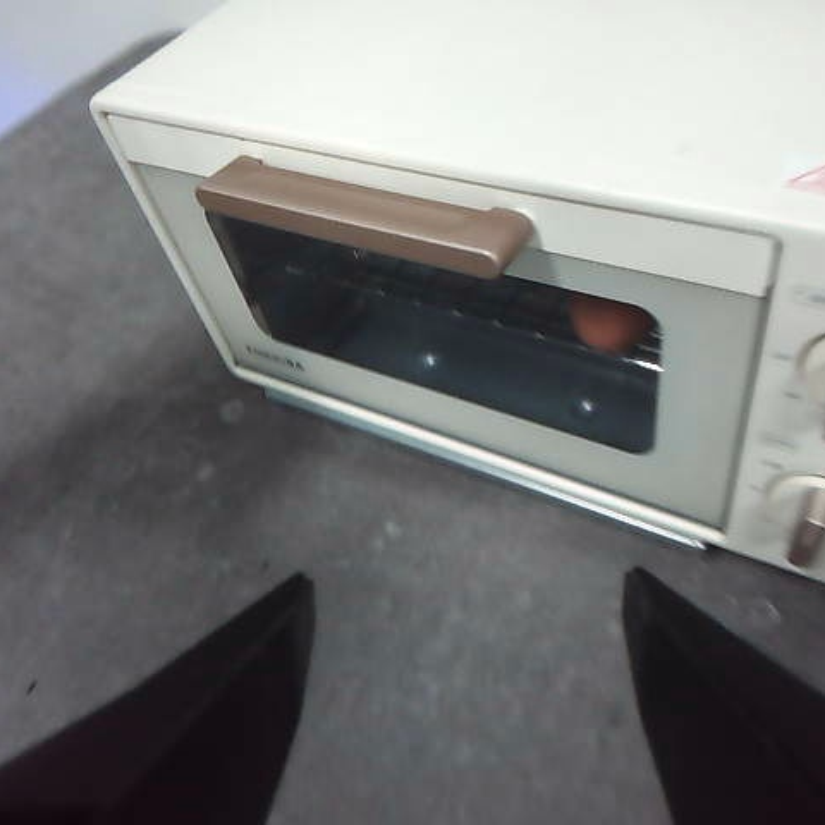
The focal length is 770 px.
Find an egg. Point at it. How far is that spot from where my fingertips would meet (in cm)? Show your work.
Where the fingertips would meet: pixel (470, 596), depth ≈ 12.3 cm
Egg: pixel (609, 325), depth ≈ 32.6 cm
Ahead = object depth − fingertip depth = 32.6 − 12.3 = 20.3 cm
Right of the fingertips ≈ 6.0 cm
Down from the fingertips ≈ -6.5 cm
Distance = √(ahead² + right² + down²) = √(20.3² + 6.0² + (-6.5)²) = 22.1 cm
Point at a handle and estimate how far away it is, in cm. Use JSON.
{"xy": [471, 241], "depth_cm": 25.6}
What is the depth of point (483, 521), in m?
0.413
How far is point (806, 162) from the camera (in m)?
0.240
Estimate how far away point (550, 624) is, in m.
0.368
